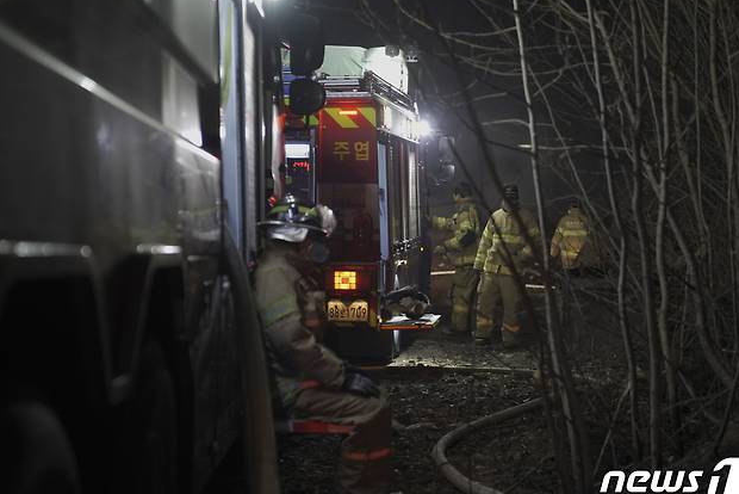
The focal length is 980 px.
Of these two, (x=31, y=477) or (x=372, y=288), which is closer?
(x=31, y=477)

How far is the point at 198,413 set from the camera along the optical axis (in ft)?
11.3

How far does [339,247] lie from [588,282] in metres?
2.83

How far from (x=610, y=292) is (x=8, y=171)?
461 centimetres

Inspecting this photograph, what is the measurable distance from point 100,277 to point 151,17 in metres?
1.08

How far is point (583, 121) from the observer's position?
546 centimetres

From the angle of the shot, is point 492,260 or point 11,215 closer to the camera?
point 11,215

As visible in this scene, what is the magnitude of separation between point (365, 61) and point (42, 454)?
9.62 m

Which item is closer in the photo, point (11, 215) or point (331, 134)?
point (11, 215)

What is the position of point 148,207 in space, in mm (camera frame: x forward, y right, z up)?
(2613, -589, 106)

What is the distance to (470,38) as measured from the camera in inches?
406

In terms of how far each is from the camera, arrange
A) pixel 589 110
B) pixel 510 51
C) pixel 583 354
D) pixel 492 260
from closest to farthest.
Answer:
pixel 510 51 → pixel 589 110 → pixel 583 354 → pixel 492 260

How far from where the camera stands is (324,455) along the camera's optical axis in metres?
5.99

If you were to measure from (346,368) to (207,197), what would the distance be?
5.25 feet

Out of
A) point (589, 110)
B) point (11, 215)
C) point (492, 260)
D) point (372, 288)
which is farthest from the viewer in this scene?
point (492, 260)

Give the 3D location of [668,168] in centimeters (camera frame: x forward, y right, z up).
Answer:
(392, 119, 31)

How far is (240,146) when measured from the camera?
16.1ft

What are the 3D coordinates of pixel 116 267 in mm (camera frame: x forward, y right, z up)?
(2214, -572, -47)

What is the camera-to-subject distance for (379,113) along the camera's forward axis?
8910 mm

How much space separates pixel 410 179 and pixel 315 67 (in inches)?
193

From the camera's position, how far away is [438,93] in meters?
3.71

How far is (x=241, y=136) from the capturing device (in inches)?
195

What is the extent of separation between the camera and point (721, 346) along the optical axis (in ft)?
16.5
